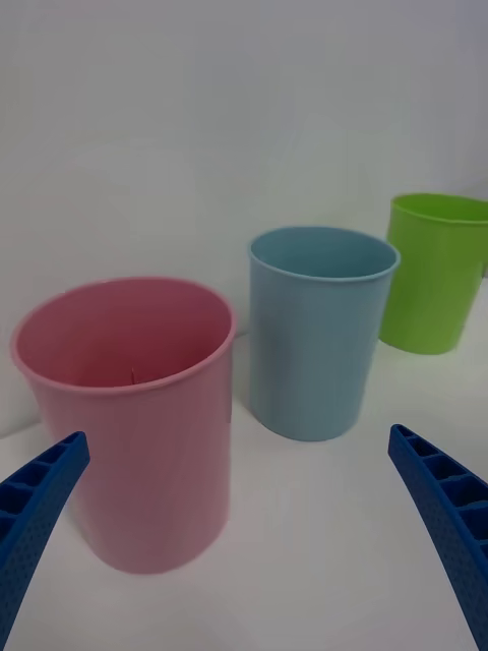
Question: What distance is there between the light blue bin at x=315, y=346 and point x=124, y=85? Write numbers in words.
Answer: Three hundred forty-five millimetres.

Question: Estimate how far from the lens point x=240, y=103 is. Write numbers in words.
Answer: Five hundred twelve millimetres.

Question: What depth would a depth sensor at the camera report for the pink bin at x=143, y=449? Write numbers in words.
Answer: Two hundred seventy-four millimetres.

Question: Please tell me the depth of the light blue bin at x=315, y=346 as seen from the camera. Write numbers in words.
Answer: Four hundred twenty millimetres.

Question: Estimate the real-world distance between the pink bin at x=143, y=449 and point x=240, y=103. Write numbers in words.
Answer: Four hundred forty-seven millimetres.

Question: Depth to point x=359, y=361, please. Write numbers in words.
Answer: Four hundred forty-seven millimetres.

